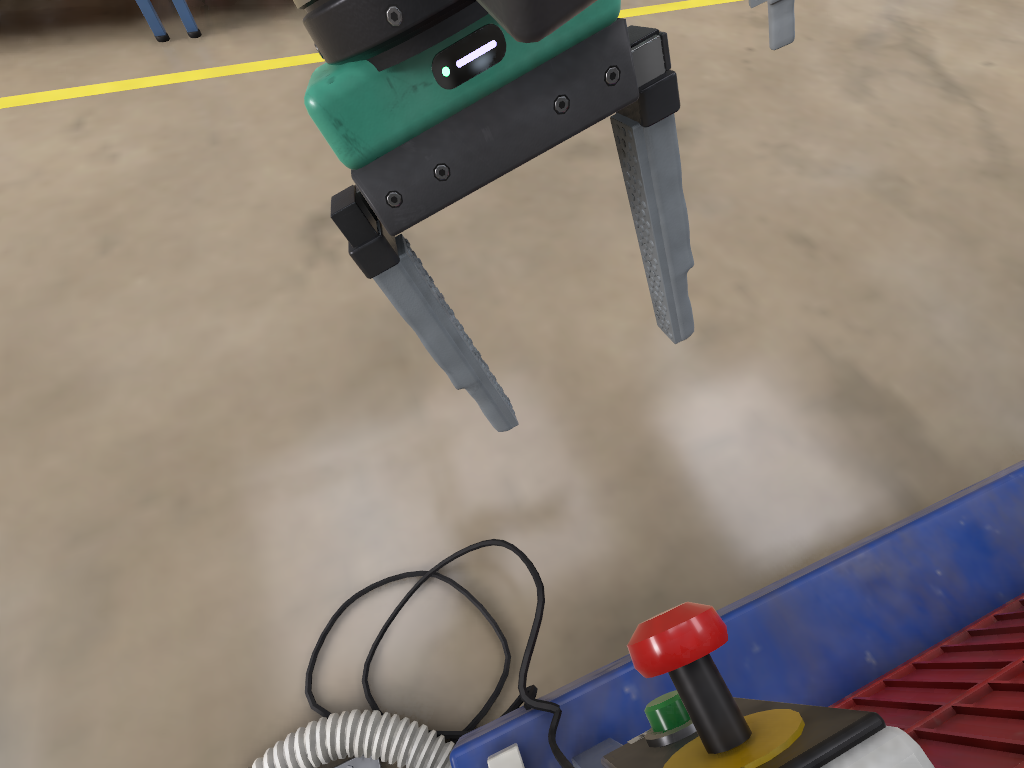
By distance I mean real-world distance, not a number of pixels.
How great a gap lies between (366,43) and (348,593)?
0.841 m

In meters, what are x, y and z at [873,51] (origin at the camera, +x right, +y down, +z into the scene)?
(1.548, -1.424, 1.955)

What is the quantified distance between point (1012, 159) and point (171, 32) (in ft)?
10.481

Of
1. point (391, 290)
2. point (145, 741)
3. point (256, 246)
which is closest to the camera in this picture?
point (391, 290)

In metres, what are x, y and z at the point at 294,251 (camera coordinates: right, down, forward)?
(-0.581, -0.354, 1.219)

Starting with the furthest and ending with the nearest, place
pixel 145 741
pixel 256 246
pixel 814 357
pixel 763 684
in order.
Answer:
pixel 256 246 > pixel 814 357 > pixel 145 741 > pixel 763 684

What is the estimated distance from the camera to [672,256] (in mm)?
177

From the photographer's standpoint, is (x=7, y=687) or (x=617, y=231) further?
(x=617, y=231)

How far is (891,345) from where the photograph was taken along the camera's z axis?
1096mm

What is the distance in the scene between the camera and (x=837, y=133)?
1.598 m

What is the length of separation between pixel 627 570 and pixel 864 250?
114.9cm

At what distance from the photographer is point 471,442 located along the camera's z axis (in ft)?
3.064

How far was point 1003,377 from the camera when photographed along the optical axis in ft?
3.456

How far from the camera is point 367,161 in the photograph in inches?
4.70

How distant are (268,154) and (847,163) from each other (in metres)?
1.877

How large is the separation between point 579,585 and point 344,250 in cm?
100.5

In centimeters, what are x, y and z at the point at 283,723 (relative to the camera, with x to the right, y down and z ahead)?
(-34.1, 50.7, 68.2)

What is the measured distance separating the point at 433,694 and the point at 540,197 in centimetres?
124.8

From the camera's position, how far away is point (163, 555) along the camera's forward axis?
0.804 metres

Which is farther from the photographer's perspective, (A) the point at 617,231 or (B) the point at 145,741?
(A) the point at 617,231

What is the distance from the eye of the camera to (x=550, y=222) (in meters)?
1.307

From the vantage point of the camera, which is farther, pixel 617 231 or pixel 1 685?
pixel 617 231

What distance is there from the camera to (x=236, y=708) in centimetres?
69.0
